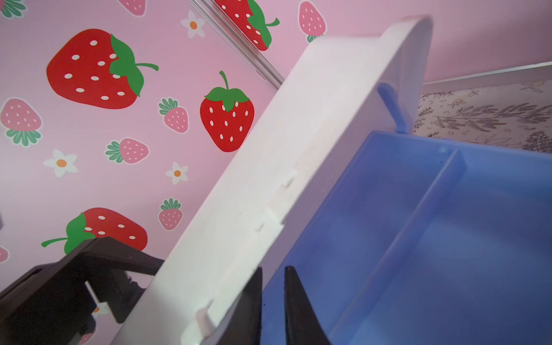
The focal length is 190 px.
**Question:** distance from camera to the point at (178,172) in metres?
**Answer:** 0.591

**Question:** Compute the depth of the point at (281,27) in camera coordinates. Use metres.
**Answer:** 0.453

**Question:** Tell me the distance from the viewpoint to the point at (339,122). Use metres.
**Answer:** 0.089

**Question:** What's the depth of the point at (281,28) in this frame in metres?
**Answer:** 0.453

